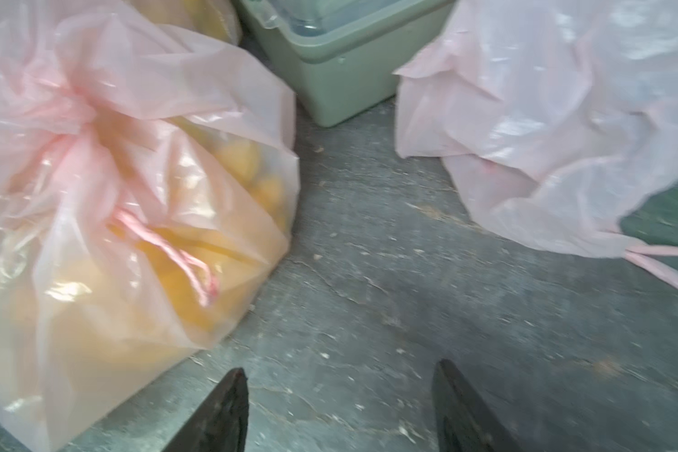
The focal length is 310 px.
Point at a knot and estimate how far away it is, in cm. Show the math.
Location: (68, 110)
Opposite edges: (53, 131), (55, 95)
Size in the image = √((55 - 53)² + (131 - 95)²) = 36 px
Actual size ≈ 1.6 cm
Depth = focal length × actual size / size in the image = 310 × 1.6 / 36 = 13.8 cm
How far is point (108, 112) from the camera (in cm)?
15.6
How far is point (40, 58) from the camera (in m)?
0.134
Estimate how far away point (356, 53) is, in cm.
26.6
